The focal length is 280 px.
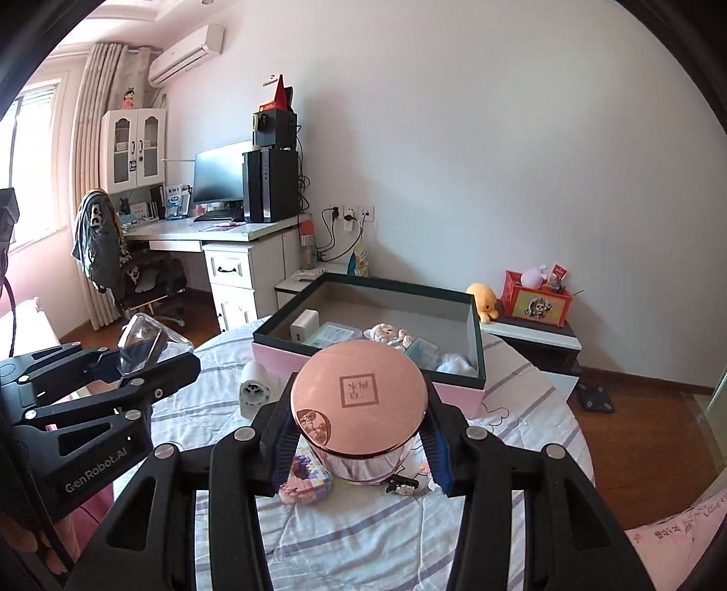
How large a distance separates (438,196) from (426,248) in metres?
0.27

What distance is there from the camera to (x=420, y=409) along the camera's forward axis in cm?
8.5

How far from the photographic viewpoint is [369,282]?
49.9 centimetres

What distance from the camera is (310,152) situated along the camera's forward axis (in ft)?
4.39

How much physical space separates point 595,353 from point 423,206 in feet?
4.47

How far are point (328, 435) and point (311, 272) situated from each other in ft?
4.61

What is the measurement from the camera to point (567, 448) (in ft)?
0.72

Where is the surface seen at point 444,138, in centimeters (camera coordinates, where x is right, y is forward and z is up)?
(41.4, 111.2, 82.7)

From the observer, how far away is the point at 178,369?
0.12 metres

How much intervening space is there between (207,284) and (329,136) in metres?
1.49

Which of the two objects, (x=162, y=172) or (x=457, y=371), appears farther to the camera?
(x=162, y=172)

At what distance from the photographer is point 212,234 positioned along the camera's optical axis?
3.674 feet

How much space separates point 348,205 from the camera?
4.608 ft

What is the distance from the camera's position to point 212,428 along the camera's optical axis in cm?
25.3

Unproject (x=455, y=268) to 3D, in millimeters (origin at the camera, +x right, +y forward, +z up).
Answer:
(498, 1364, 219)

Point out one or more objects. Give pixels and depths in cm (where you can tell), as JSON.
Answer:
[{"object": "box", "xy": [459, 396], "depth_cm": 27.2}, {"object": "pastel brick toy", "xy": [305, 482], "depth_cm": 19.3}, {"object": "pink jar", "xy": [359, 400], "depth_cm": 8.8}, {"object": "glass bottle", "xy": [146, 337]}, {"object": "small black clip", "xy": [398, 481], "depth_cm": 20.7}]

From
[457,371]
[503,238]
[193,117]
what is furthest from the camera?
[193,117]

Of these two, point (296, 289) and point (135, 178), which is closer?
point (296, 289)
